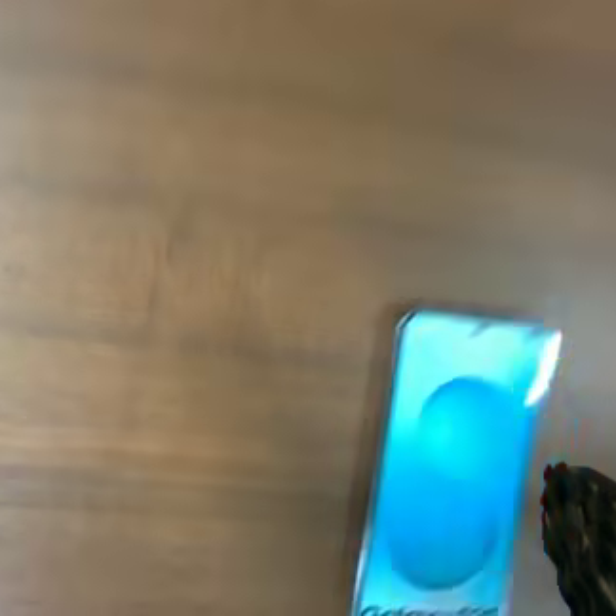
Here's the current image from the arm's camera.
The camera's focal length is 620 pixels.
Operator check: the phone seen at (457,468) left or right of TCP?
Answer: Looks like right.
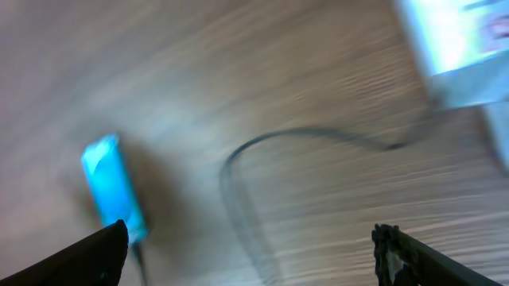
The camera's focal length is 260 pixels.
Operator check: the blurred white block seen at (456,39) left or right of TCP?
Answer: Looks like right.
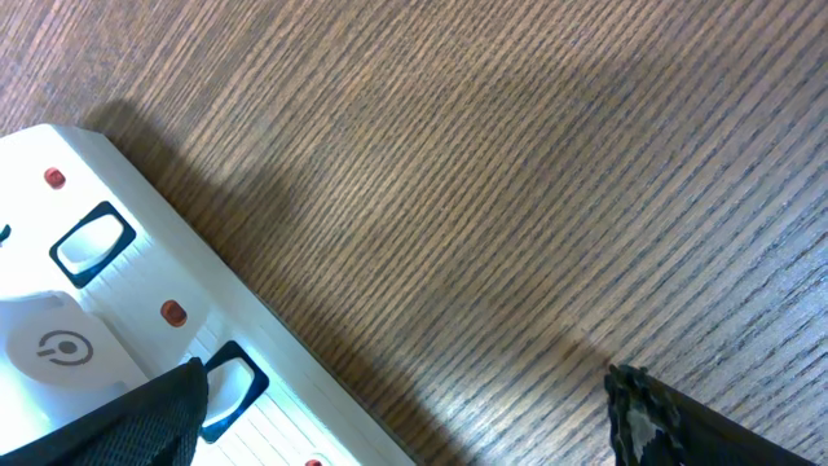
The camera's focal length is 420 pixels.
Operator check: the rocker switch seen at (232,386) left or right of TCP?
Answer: Looks like left.
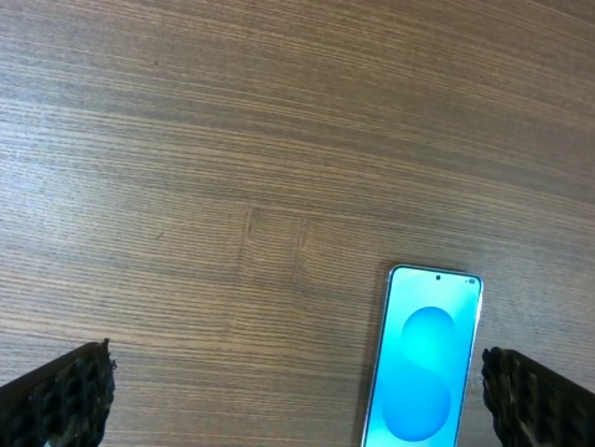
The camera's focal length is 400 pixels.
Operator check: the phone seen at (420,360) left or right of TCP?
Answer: Looks like right.
